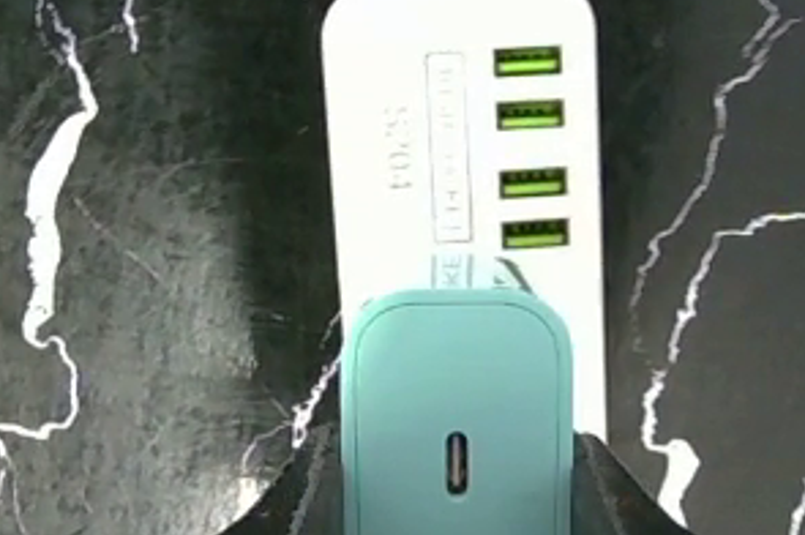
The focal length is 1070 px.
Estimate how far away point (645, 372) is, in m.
0.236
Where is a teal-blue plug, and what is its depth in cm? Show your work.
Position in the image: (457, 429)
Edges: (342, 459), (571, 459)
Size in pixels = 571 − 342 = 229 px
Real size ≈ 2.8 cm
Depth = focal length × real size ÷ size in pixels = 1070 × 2.8 ÷ 229 = 13.1 cm
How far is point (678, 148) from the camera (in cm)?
22.8
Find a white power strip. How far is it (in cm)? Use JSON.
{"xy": [465, 99], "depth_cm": 18.9}
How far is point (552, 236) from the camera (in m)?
0.196
